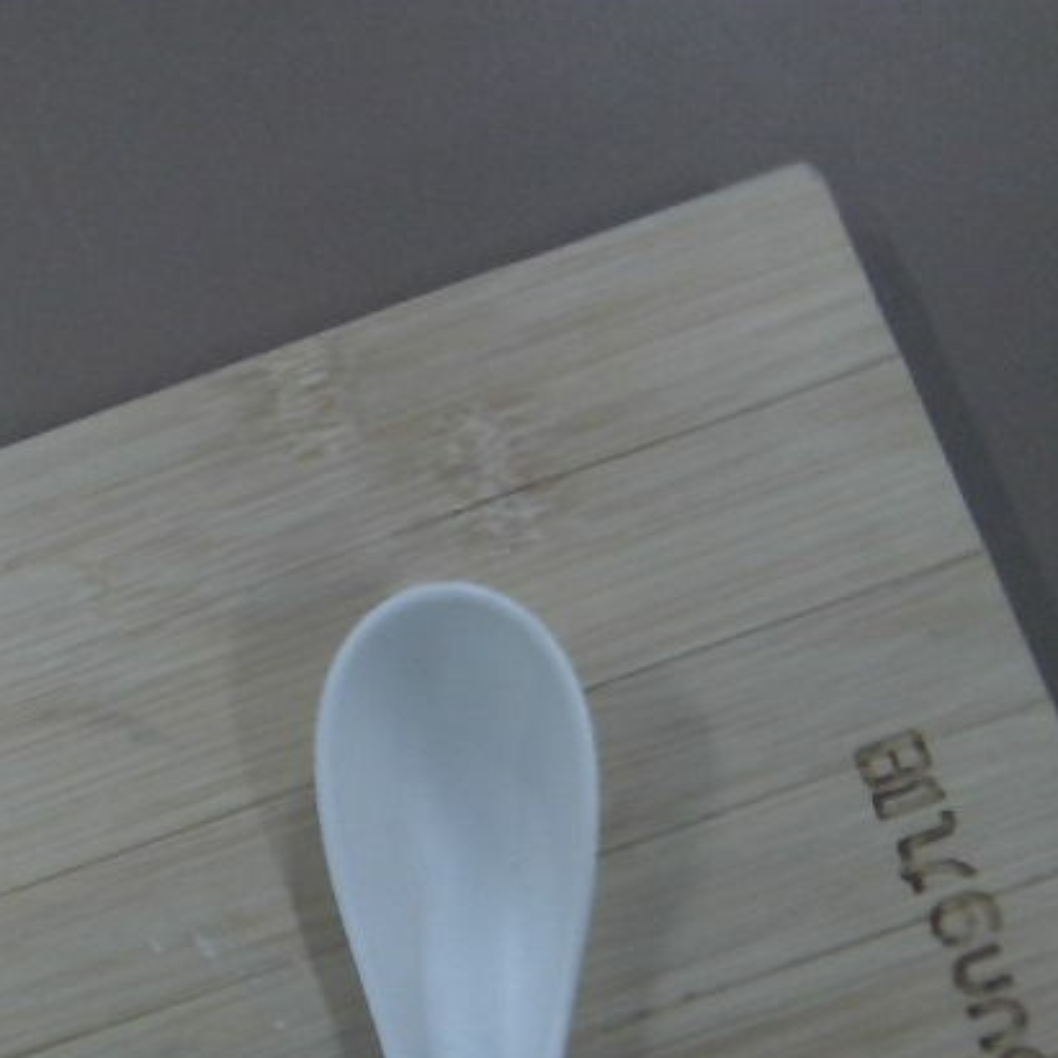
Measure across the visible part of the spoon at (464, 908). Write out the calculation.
Physical span ≈ 3.2 cm
Opposite edges: (341, 908), (588, 908)
Span in pixels = 588 - 341 = 247 px
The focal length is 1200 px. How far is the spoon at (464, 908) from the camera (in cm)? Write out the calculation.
Depth = focal length · physical span / span in pixels = 1200 · 3.2 / 247 = 15.5 cm
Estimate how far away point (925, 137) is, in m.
0.195
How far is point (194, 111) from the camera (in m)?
0.202
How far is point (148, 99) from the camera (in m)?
0.203
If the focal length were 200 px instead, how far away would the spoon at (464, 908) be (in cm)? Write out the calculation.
Depth = focal length · physical span / span in pixels = 200 · 3.2 / 247 = 2.6 cm
